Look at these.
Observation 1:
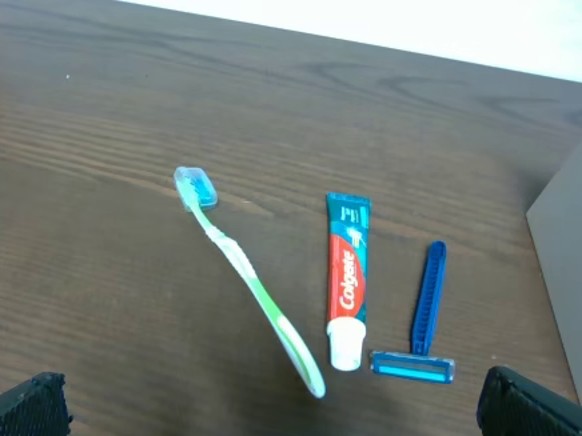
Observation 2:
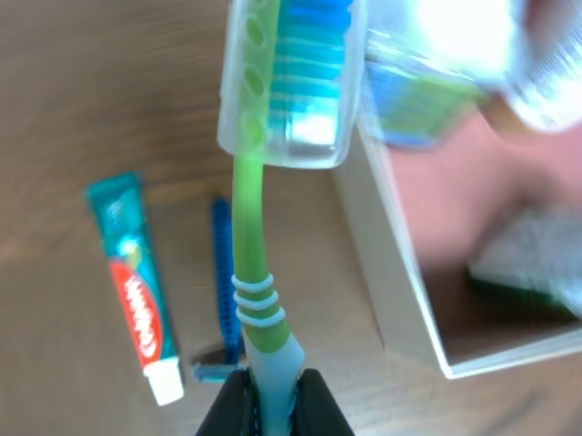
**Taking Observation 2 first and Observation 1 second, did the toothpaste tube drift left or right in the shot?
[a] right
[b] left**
[a] right

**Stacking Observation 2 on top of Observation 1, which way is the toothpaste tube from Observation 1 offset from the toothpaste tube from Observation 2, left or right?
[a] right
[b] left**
[a] right

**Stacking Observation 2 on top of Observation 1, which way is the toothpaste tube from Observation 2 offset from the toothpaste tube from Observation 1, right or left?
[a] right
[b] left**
[b] left

